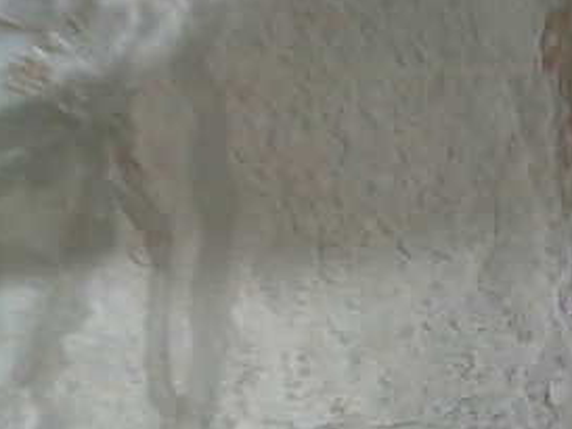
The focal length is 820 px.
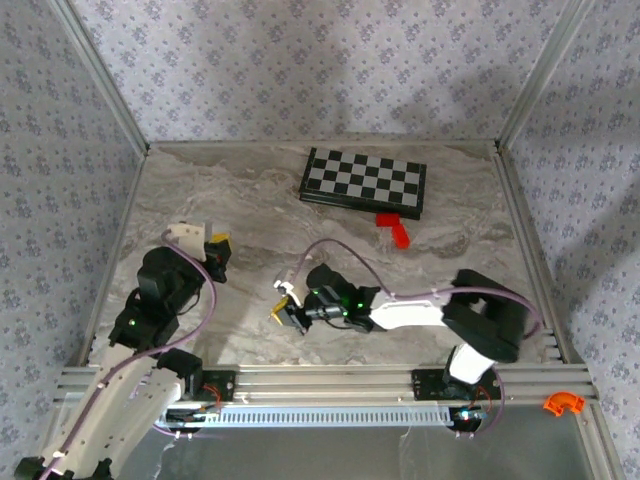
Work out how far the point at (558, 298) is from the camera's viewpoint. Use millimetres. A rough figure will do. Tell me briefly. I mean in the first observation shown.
The scene depth at the point at (558, 298) is 183mm.
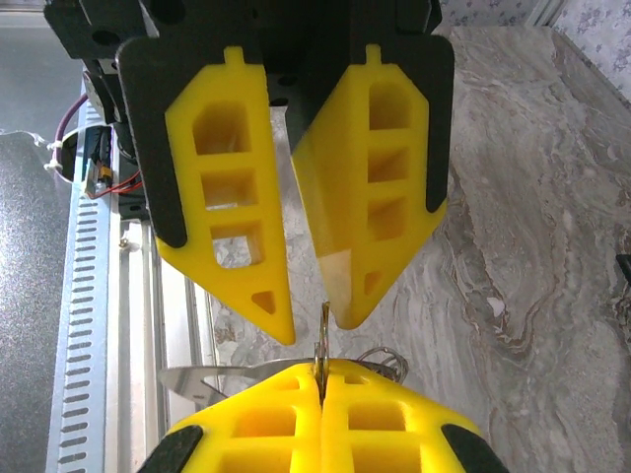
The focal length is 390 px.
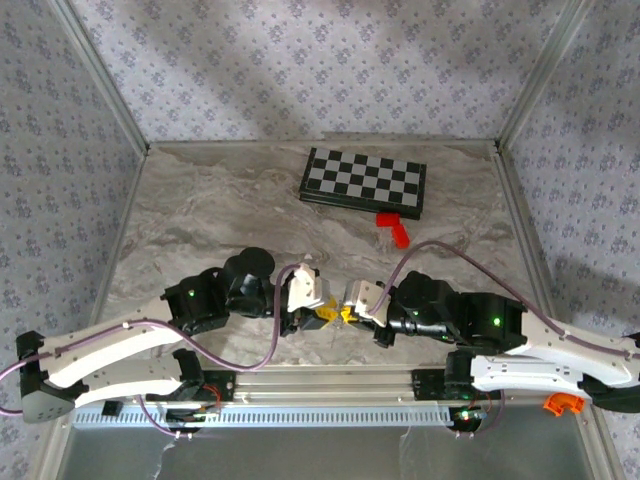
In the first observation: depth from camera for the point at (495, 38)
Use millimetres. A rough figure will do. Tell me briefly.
Measured from the camera, the point at (495, 38) is 227mm away.
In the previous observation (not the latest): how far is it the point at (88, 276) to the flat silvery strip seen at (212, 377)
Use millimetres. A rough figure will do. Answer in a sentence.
A straight line from the point at (88, 276) to the flat silvery strip seen at (212, 377) would be 158mm long.
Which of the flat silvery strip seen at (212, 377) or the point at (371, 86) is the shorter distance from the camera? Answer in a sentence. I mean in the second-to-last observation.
The flat silvery strip seen at (212, 377) and the point at (371, 86) differ in depth, and the closer of them is the point at (371, 86).
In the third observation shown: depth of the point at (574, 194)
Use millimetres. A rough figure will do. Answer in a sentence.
The point at (574, 194) has a depth from the camera of 515mm.
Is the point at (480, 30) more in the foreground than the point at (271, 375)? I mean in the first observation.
No.
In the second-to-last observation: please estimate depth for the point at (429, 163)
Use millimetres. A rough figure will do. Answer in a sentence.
The distance from the camera to the point at (429, 163) is 90mm.
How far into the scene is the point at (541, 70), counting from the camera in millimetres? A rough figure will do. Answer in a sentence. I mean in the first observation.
The camera sees the point at (541, 70) at a depth of 217mm.
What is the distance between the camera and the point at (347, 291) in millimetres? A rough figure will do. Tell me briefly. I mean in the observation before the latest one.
The point at (347, 291) is at a depth of 95mm.
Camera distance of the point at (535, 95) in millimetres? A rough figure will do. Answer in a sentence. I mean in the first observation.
Relative to the camera, the point at (535, 95) sits at a depth of 214mm.
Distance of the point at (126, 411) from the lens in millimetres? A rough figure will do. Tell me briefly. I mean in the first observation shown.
The camera is separated from the point at (126, 411) by 201mm.
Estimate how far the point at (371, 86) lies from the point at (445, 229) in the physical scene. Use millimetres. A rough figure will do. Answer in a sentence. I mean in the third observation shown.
Between the point at (445, 229) and the point at (371, 86), the distance is 398mm.
